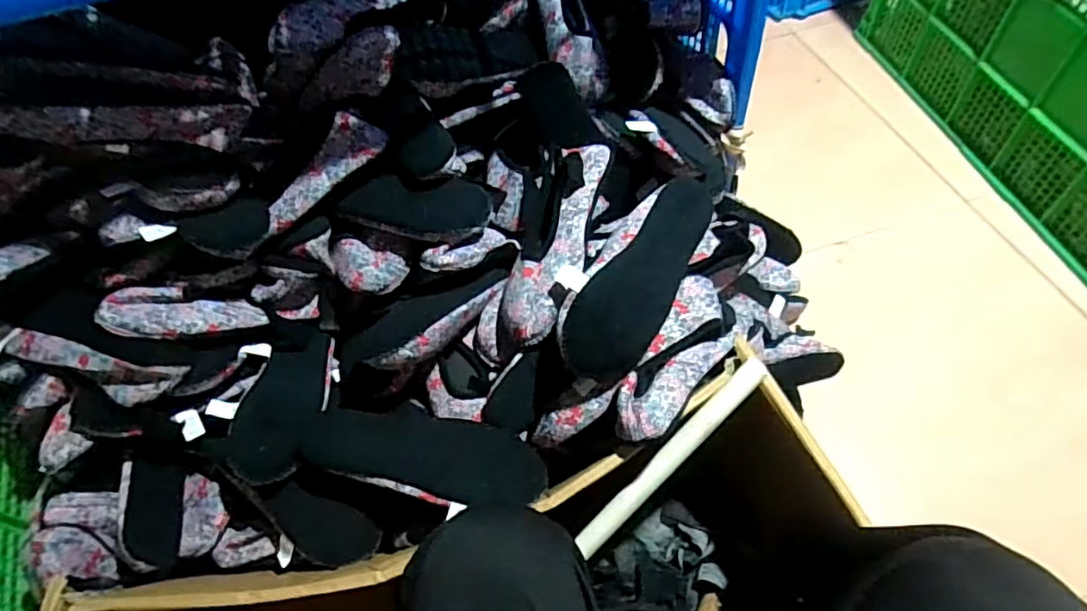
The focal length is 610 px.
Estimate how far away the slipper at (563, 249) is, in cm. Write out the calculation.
Edges: (599, 145), (506, 357)
Actual span across the line of sight ≈ 26.4 cm
Apparent span = sqrt((599 - 506)^2 + (357 - 145)^2) = 232 px
Distance = focal length * actual span / apparent span = 610 * 26.4 / 232 = 69.4 cm
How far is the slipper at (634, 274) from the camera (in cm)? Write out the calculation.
Edges: (702, 182), (578, 376)
Actual span across the line of sight ≈ 25.0 cm
Apparent span = sqrt((702 - 578)^2 + (376 - 182)^2) = 230 px
Distance = focal length * actual span / apparent span = 610 * 25.0 / 230 = 66.3 cm
